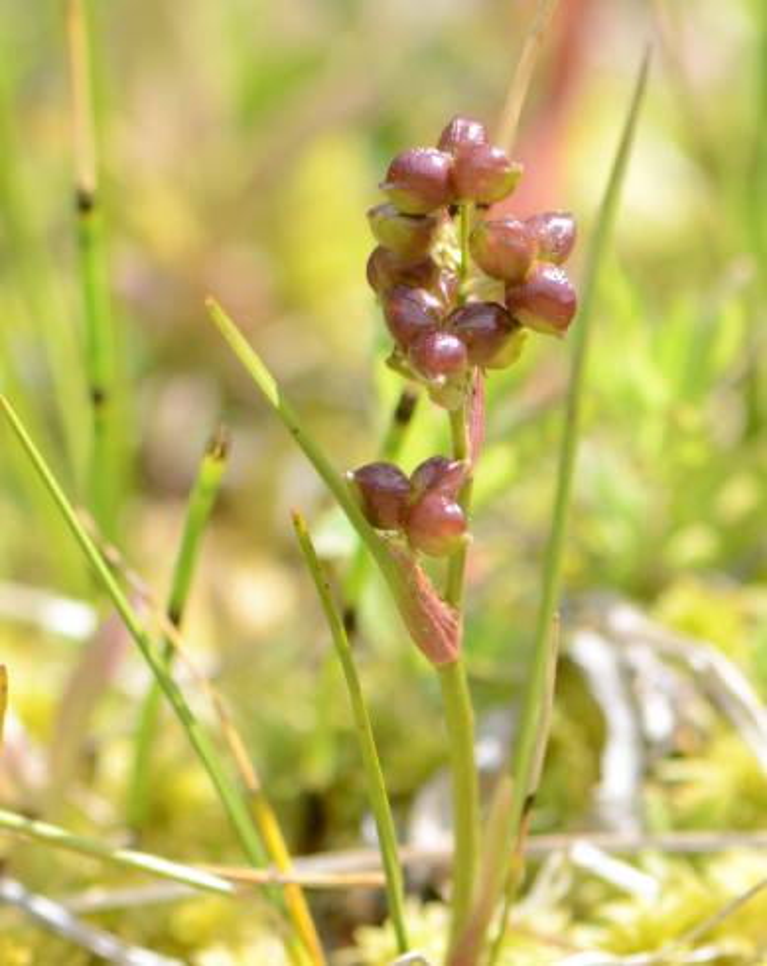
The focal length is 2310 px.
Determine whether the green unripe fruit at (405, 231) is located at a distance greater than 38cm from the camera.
no

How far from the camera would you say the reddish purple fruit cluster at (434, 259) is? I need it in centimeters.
Estimated at 18.4cm.

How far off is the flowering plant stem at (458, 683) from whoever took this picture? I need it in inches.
Roughly 7.3in from the viewpoint.

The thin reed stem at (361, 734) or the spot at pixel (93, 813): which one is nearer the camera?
Pretty sure it's the thin reed stem at (361, 734).

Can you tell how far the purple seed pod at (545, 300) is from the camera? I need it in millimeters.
177mm.

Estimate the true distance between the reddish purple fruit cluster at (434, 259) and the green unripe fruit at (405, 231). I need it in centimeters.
Straight line: 0.6cm.

